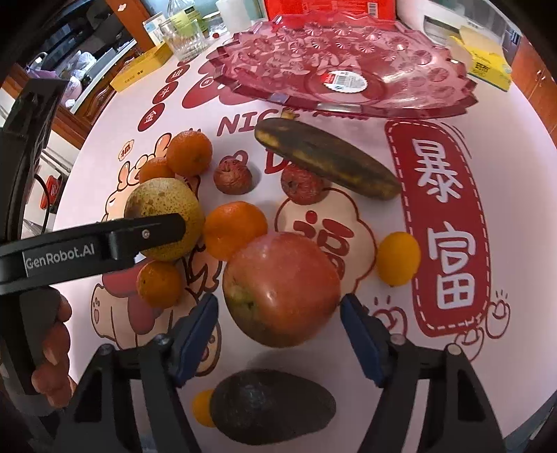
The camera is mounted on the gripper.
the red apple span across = 6.2 cm.
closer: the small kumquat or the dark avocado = The dark avocado.
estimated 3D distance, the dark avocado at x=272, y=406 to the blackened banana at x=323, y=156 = 14.8 cm.
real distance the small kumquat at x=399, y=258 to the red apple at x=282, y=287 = 7.8 cm.
